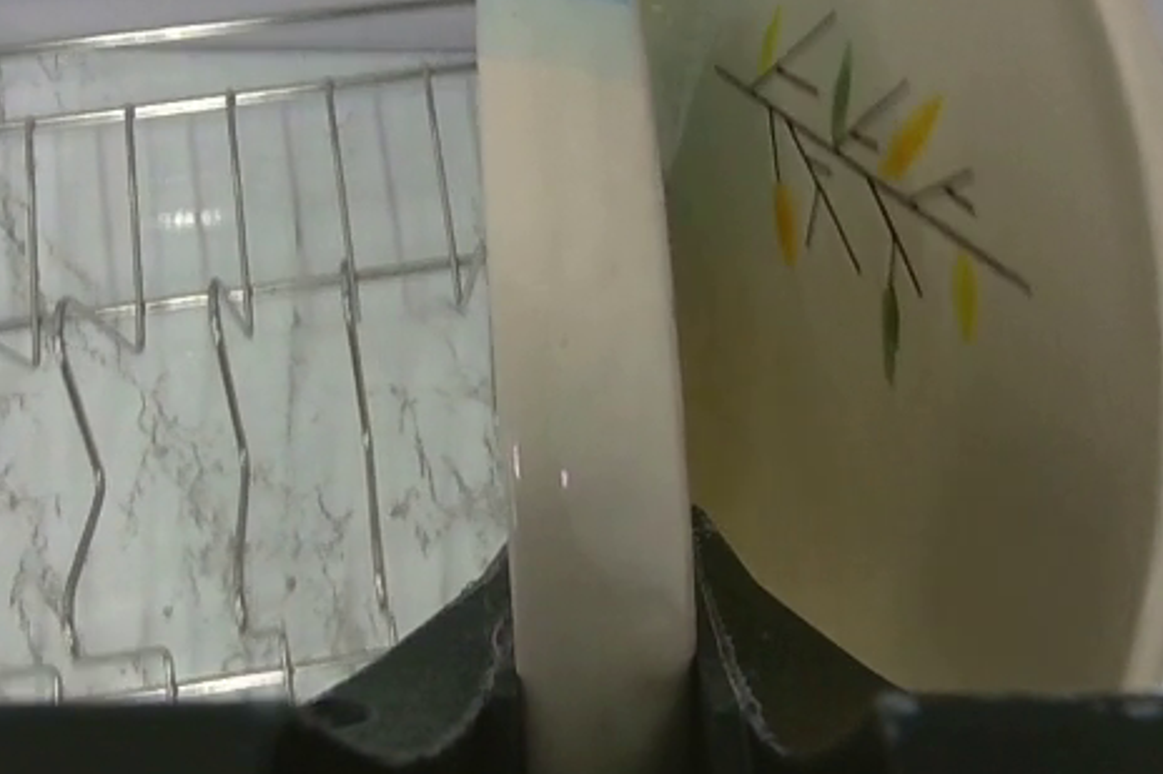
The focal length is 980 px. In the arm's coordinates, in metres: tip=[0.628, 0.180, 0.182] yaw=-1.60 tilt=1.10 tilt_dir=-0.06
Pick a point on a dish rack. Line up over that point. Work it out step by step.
Dish rack: pixel (166, 449)
Spot straight below the gripper: (619, 524)
Offset right in the picture ≈ -0.133 m
Offset up in the picture ≈ 0.039 m
Picture right, in the arm's axes = (cos(yaw), sin(yaw)) = (cos(-1.60), sin(-1.60)) = (-0.029, -1.000)
Picture up, in the arm's axes = (-sin(yaw), cos(yaw)) = (1.000, -0.029)
Move = offset right × picture right + offset up × picture up = -0.133 × (-0.029, -1.000) + 0.039 × (1.000, -0.029) = (0.043, 0.132) m
Target = tip + move = (0.628, 0.180) + (0.043, 0.132) = (0.671, 0.312) m
Distance to move = √(0.043² + 0.132²) = 0.139 m
Lined up to begin with (within 0.02 m)? 0.139 ≥ 0.02, so no
